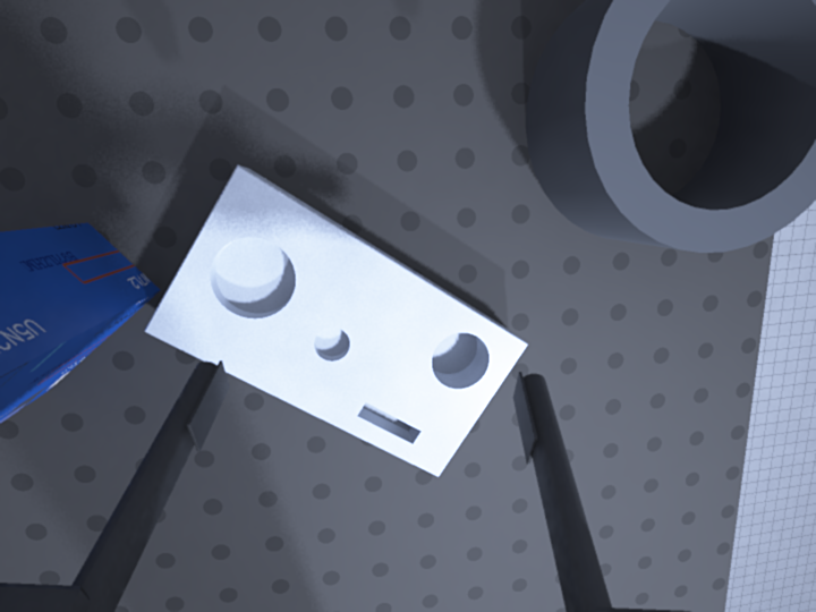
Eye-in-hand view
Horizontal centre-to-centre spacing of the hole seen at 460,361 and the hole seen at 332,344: 2in
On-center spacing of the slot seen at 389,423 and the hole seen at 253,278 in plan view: 3in
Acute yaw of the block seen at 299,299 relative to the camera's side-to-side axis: 33°
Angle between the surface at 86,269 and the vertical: 0°
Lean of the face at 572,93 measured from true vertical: 0°
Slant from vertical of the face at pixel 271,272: 90°
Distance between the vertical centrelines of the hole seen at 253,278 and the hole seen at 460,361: 3in
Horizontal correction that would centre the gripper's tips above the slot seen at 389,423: 2in
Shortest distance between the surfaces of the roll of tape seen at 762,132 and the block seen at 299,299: 2in
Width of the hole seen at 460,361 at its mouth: 1in
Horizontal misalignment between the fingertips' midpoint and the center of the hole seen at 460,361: 2in
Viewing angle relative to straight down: 16°
